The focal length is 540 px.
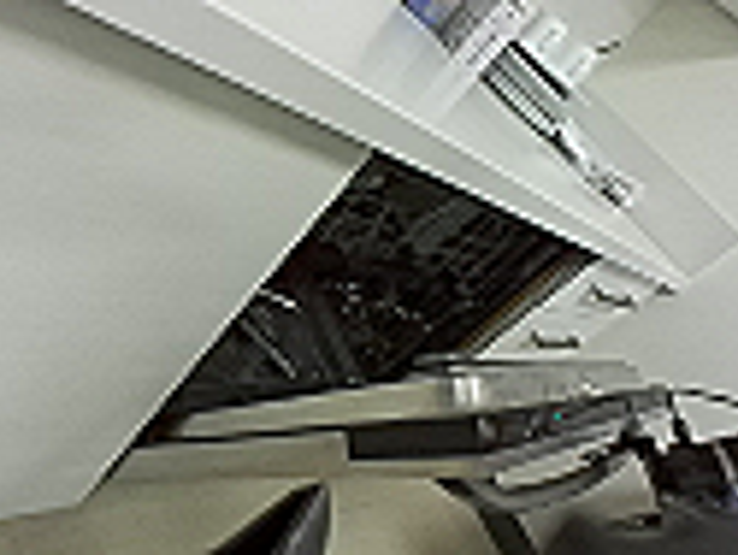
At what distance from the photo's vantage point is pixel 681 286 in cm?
123.8

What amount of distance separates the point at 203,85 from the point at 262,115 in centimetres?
4.4

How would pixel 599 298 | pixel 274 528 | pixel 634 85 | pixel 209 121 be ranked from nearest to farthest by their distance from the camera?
1. pixel 274 528
2. pixel 209 121
3. pixel 599 298
4. pixel 634 85

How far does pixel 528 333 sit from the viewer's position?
3.847 ft

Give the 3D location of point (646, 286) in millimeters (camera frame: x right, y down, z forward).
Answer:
(665, 21, 1246)

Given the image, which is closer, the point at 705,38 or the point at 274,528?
the point at 274,528

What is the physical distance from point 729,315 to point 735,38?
0.67m

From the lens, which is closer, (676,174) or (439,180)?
(439,180)

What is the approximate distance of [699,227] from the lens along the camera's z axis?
126.1cm

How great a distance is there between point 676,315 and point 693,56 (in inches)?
25.62

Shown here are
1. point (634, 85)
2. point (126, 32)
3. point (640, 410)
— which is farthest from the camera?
point (634, 85)

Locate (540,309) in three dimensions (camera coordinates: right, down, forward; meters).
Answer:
(0.355, 0.067, 1.090)

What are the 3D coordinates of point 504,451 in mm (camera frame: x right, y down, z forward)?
(111, 142, 429)

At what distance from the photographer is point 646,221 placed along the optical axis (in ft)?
4.35

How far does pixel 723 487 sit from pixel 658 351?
719 mm

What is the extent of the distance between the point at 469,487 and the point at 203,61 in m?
0.39

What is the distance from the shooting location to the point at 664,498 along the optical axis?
71.1 cm

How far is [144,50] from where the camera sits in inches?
12.34

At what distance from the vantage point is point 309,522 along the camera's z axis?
0.351 feet

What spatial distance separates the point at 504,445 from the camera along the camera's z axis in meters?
0.43

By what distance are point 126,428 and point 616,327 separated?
3.928 feet

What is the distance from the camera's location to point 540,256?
3.234 ft
